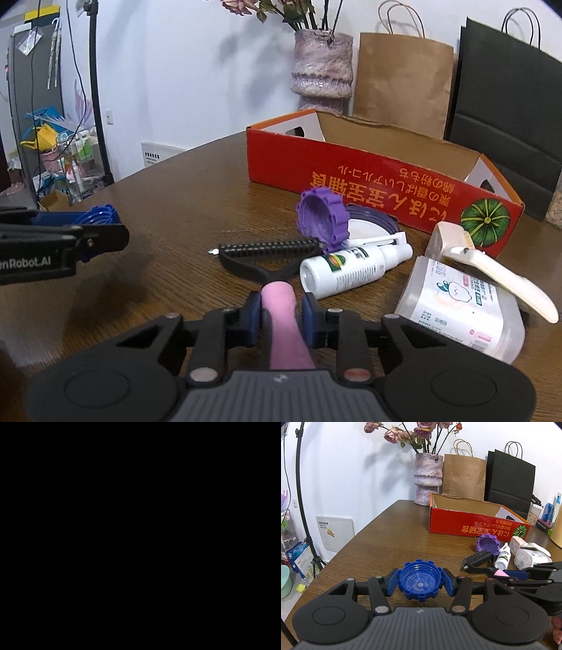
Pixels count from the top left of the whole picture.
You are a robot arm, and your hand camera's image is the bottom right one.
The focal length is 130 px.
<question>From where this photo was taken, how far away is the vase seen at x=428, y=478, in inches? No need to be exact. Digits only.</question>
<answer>20</answer>
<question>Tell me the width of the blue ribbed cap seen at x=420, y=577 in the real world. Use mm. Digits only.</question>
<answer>47</answer>
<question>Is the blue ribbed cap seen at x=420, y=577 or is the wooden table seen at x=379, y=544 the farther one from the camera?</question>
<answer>wooden table</answer>
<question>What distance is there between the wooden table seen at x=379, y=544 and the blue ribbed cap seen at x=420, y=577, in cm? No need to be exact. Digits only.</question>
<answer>17</answer>
